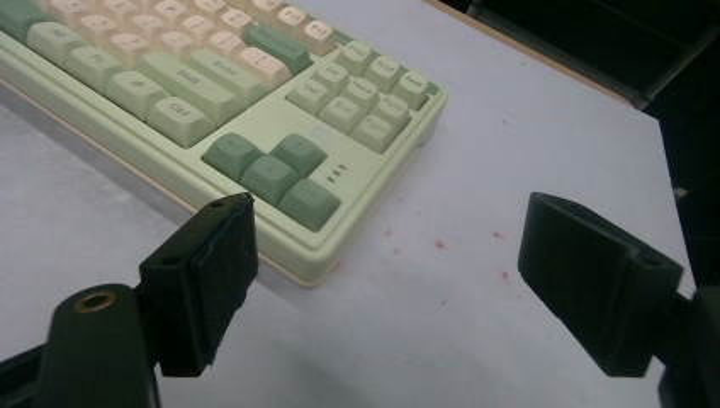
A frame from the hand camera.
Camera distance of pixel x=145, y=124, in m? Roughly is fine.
0.15
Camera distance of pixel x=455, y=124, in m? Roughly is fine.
0.27
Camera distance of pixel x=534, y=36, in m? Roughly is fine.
1.47
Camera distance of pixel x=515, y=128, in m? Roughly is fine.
0.29
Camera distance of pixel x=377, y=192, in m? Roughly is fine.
0.17
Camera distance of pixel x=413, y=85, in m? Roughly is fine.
0.21
